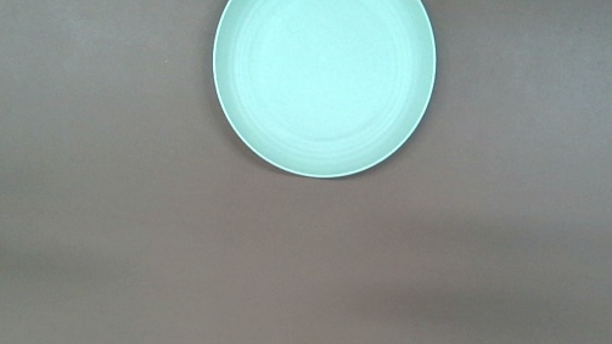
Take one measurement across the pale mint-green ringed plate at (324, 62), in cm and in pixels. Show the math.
Physical size: about 22.5 cm
Opposite edges: (213, 60), (436, 60)
Size in the image = 436 - 213 = 223 px
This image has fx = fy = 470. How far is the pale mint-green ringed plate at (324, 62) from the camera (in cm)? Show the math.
Depth = focal length * physical size / size in the image = 470 * 22.5 / 223 = 47.4 cm
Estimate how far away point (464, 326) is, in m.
0.575
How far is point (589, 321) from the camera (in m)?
0.576
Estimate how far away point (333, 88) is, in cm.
49.6
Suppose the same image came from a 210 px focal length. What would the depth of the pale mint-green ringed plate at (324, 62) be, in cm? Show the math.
Depth = focal length * physical size / size in the image = 210 * 22.5 / 223 = 21.2 cm
